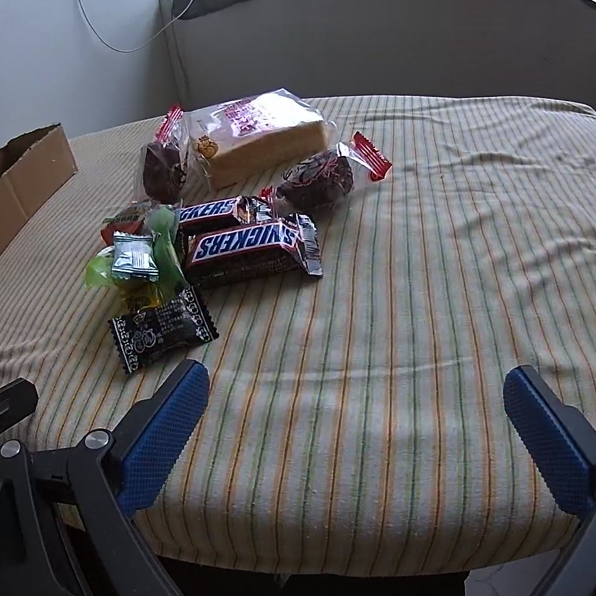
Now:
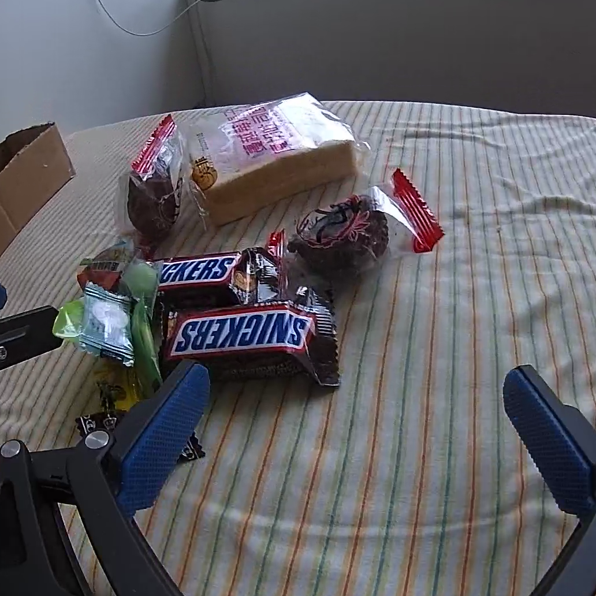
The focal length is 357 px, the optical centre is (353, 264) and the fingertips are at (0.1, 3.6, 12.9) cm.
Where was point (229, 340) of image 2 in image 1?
[238, 244]
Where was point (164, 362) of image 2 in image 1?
[187, 267]
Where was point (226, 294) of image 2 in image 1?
[232, 222]
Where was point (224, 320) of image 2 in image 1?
[234, 233]
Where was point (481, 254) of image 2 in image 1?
[427, 192]
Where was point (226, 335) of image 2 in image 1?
[236, 242]
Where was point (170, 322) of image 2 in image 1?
[190, 242]
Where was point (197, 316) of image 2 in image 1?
[212, 234]
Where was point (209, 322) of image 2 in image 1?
[222, 236]
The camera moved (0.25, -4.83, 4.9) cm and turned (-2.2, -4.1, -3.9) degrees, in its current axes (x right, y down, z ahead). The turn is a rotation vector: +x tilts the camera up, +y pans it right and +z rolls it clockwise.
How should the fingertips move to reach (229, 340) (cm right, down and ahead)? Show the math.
Same point in image 1: (238, 244)
Lens distortion: small
With the camera's turn undone = (238, 244) rotated by (2.2, 4.1, 3.9) degrees = (267, 224)
Disparity in y = 224 - 340 = -116 px
Pixels from centre = 224 - 264 = -40 px
Depth = (focal length * move down - pixels from centre * move ahead) / disparity = (357 * (-4.83) - (-40) * 4.9) / (-116) = (-1724.31 - (-196)) / (-116) = -1528.31 / (-116) = 13.2 cm
Right of the camera ~ -4.8 cm
Down from the camera ~ 3.0 cm
From the fingertips = (right, down, depth) - fingertips = (-4.8, 3.0, 13.2) - (0.1, 3.6, 12.9) = (-4.9, -0.6, 0.3) cm
Between the fingers? maybe
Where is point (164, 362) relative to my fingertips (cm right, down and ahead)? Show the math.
Same point in image 1: (187, 267)
Lens distortion: too large to triangulate
Depth ~ 12.3 cm
Right of the camera ~ -7.5 cm
Down from the camera ~ 3.9 cm
From the fingertips = (right, down, depth) - fingertips = (-7.5, 3.9, 12.3) - (0.1, 3.6, 12.9) = (-7.6, 0.3, -0.6) cm
Between the fingers? no
